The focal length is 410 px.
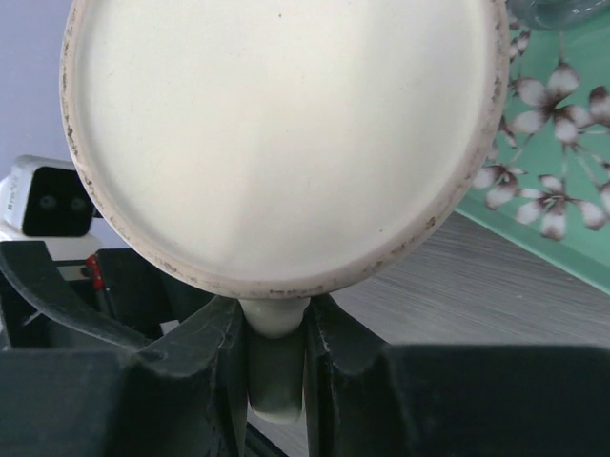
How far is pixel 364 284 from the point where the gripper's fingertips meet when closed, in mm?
242

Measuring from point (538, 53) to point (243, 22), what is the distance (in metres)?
0.27

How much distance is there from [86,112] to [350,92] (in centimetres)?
5.7

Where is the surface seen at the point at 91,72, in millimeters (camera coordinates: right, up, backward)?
(-46, 34, -86)

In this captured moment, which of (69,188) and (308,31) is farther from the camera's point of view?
(69,188)

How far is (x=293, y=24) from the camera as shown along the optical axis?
3.12 inches

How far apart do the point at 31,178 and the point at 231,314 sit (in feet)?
0.59

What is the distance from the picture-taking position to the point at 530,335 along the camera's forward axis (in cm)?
29.0

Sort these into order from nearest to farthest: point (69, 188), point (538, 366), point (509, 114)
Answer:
point (538, 366) → point (69, 188) → point (509, 114)

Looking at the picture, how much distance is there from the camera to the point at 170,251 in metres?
0.09

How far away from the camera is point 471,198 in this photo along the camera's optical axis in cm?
31.1

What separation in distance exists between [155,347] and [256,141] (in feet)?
0.15

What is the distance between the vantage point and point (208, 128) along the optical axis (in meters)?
0.08

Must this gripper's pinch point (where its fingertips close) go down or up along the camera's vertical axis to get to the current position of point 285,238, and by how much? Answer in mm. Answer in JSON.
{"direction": "up", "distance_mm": 18}

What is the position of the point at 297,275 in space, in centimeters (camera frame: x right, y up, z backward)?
(-0.2, -1.0, -8.5)

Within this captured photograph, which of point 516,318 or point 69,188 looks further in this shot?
point 516,318

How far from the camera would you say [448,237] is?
1.075ft

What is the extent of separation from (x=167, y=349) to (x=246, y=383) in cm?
4.2

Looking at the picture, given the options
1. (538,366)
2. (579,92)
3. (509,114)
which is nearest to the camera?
(538,366)

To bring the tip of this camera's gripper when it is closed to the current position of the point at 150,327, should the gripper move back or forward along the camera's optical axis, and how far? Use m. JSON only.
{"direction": "forward", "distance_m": 0.071}

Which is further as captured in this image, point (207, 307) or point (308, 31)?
point (207, 307)

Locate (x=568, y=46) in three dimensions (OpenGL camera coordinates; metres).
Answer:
(0.167, 0.116, -0.270)

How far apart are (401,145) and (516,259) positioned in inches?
10.00

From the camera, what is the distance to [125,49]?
8.5 cm

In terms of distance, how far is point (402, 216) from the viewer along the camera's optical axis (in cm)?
8.2

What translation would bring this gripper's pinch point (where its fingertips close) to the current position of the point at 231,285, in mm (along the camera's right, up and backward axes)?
(-5, 8, 62)

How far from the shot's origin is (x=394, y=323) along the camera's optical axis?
36.0cm
